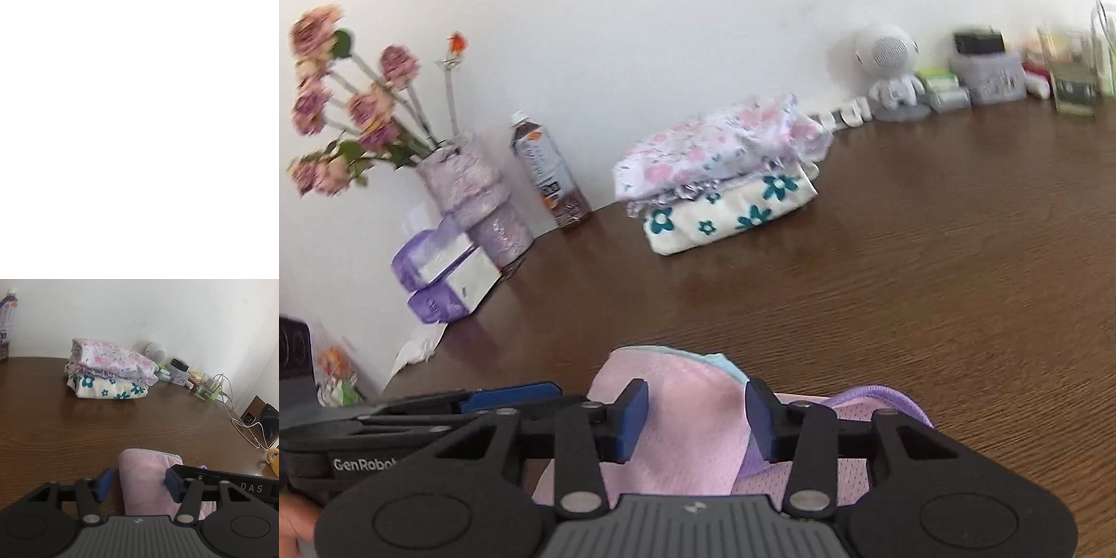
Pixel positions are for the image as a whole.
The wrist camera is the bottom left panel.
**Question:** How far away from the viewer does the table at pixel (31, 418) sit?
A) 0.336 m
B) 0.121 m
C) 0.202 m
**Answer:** C)

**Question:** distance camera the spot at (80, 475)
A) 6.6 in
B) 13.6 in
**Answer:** A)

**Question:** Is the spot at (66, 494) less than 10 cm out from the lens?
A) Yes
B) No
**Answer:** A)

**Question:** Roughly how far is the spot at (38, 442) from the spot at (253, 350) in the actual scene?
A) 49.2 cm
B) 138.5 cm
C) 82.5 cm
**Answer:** B)

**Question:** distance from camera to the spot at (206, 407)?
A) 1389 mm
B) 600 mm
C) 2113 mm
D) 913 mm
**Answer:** B)

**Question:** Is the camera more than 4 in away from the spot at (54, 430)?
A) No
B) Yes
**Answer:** B)

